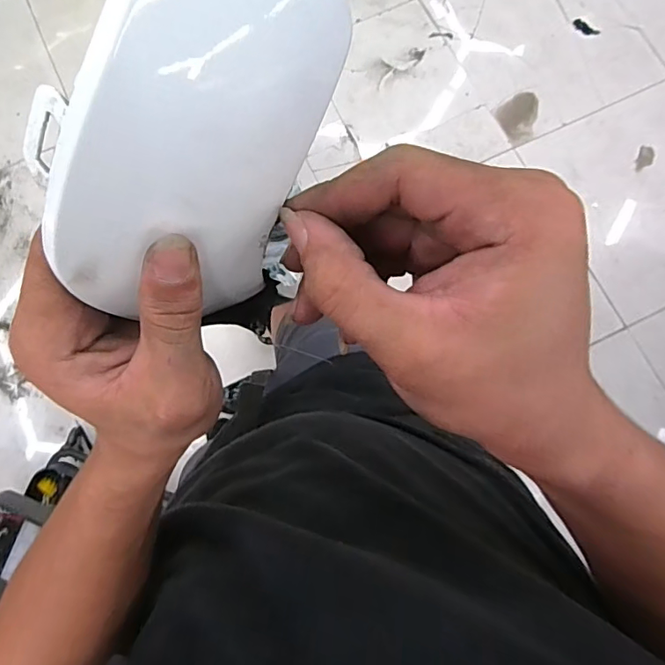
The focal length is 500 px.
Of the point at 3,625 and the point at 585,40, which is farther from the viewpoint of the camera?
the point at 585,40

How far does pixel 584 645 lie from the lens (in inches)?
9.26

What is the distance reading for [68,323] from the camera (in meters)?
0.16

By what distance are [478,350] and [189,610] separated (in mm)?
210

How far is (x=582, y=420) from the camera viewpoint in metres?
0.20

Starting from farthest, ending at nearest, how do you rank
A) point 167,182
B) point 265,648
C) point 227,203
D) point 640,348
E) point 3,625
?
point 640,348
point 3,625
point 265,648
point 227,203
point 167,182

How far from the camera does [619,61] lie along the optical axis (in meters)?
1.71

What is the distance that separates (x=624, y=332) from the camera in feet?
5.46

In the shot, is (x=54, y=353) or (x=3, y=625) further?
(x=3, y=625)

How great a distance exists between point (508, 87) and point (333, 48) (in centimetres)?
175.9

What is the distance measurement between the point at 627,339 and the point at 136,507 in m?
1.68

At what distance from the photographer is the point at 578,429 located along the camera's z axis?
0.648 ft

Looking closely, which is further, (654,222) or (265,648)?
(654,222)

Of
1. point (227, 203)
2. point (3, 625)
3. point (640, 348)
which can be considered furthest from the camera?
point (640, 348)

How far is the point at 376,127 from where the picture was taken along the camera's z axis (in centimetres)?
155.0

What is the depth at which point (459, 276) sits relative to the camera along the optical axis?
16.5cm

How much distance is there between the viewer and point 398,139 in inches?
60.13

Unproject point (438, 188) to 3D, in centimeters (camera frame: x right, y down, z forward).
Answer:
(3.1, -4.6, 15.7)

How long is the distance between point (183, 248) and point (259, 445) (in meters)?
0.28

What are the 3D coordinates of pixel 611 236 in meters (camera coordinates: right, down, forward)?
(0.816, -0.318, 1.665)

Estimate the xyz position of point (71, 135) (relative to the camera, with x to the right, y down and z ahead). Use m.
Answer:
(-0.070, -0.053, 0.118)

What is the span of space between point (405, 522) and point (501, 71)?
1739 millimetres
